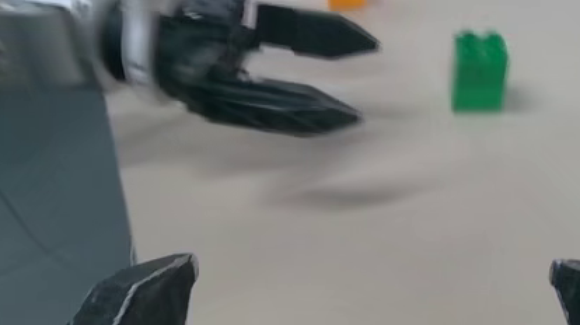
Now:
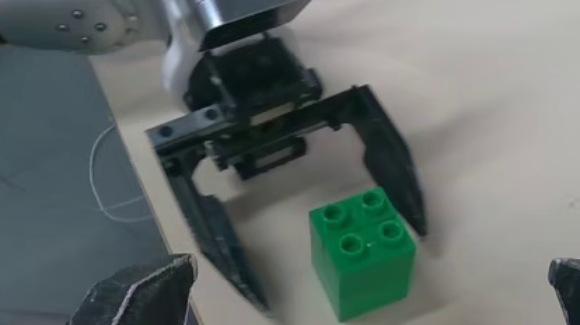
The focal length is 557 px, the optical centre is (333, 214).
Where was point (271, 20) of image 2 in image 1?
moved
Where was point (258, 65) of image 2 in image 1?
moved
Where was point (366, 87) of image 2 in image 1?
moved
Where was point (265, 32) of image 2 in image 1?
moved
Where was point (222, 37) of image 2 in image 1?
moved
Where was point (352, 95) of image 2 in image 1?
moved
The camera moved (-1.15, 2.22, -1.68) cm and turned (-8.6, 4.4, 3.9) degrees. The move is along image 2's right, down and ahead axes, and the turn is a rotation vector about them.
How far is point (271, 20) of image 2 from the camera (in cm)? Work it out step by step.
In image 1: it moved, so can't triangulate
Depth ~ 20.5 cm
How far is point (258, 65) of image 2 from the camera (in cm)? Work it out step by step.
In image 1: it moved, so can't triangulate
Depth ~ 22.2 cm
